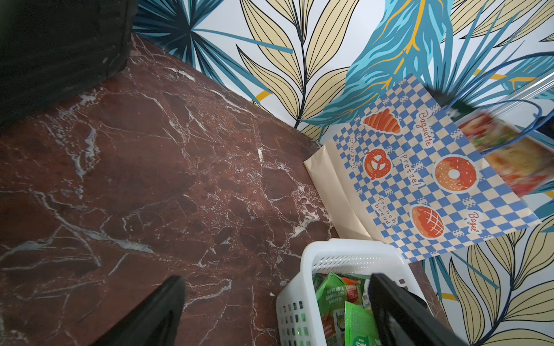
Operator: to point at the black case near column 64, row 40 how must the gripper move in left right and up down
Report lengths in centimeters. Round it.
Robot: left by 20 cm, up by 11 cm
Operator: State the gripper-frame displacement from the fingertips to the green packet near column 360, row 328. Report lengths in centimeters. Round it.
Robot: right by 9 cm, down by 15 cm, forward by 5 cm
Operator: Tell me whether the white perforated basket near column 347, row 256 sits left of the fingers.
Robot: no
Operator: How far must the jaws travel forward to reach the level of the white perforated basket near column 347, row 256, in centimeters? Round it.
Robot: approximately 13 cm
